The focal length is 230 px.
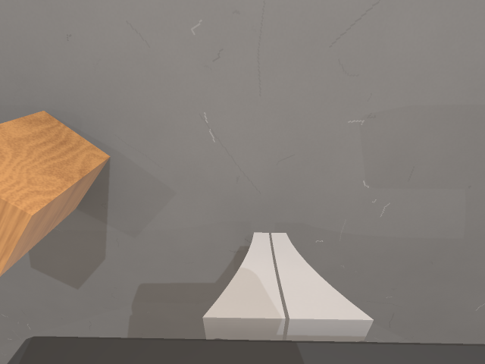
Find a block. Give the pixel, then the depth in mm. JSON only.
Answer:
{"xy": [40, 180], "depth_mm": 78}

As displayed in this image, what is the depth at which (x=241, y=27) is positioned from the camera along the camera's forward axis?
79mm

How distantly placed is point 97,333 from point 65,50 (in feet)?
0.677

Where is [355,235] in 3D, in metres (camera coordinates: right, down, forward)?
(0.060, 0.029, 0.123)

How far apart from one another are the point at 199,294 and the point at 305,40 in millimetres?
153

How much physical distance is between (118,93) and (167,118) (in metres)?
0.021

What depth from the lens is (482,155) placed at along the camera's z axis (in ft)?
0.320

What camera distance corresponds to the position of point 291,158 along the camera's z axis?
0.102 metres

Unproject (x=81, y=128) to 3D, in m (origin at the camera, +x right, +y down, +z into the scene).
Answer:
(-0.070, -0.023, 0.100)

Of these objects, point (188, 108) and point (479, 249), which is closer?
point (188, 108)

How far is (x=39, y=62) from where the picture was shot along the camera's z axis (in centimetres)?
8.8

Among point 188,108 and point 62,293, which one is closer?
point 188,108

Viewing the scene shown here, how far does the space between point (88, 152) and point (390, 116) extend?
125 mm

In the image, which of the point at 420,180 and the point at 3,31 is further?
the point at 420,180

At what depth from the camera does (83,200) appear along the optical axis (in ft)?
0.394

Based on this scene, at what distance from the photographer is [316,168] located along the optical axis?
10.4cm

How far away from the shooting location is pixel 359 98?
0.291 ft

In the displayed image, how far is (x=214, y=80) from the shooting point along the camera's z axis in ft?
0.288
